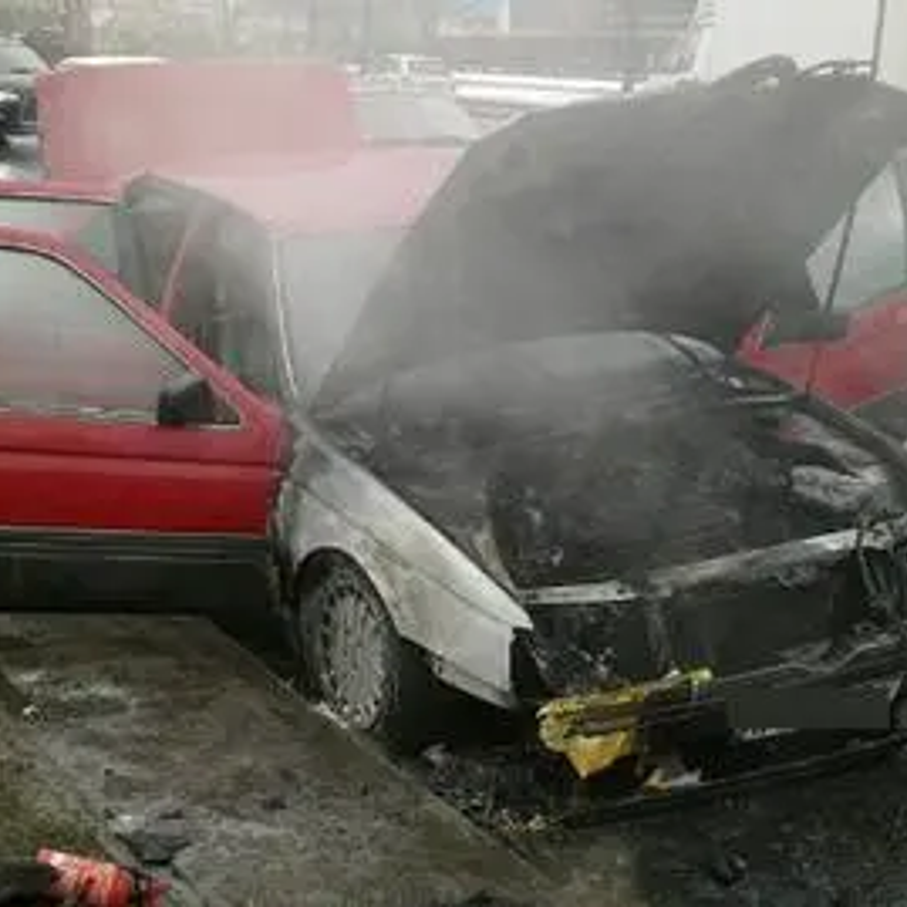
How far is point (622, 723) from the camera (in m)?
3.477
